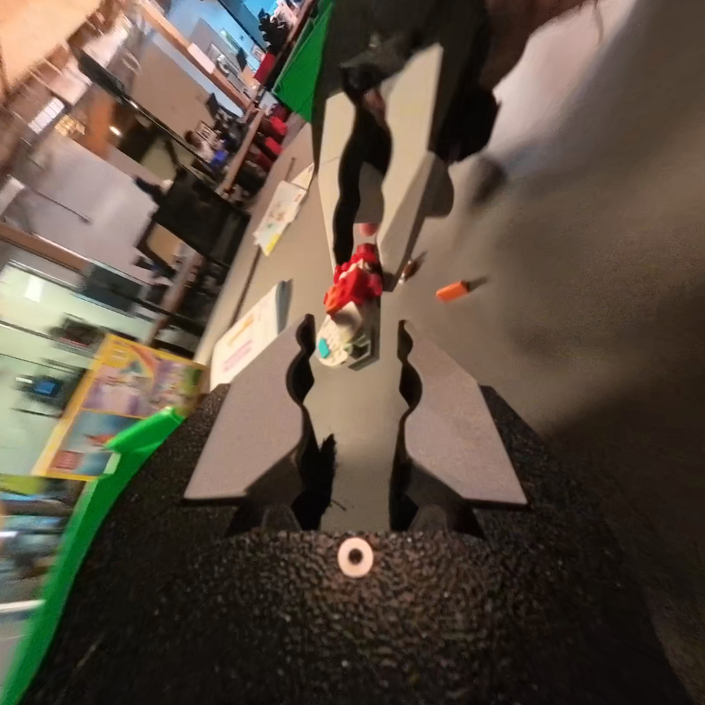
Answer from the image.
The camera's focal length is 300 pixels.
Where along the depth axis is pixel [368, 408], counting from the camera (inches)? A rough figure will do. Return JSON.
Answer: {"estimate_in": 8}
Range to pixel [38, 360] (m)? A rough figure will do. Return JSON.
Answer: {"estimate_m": 4.67}
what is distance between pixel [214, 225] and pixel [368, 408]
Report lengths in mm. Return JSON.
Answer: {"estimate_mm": 2314}
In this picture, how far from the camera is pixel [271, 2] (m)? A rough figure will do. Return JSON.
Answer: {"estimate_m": 4.39}
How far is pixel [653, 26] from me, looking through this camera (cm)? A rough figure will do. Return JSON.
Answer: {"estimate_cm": 16}
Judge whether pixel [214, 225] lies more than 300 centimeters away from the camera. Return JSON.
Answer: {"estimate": false}
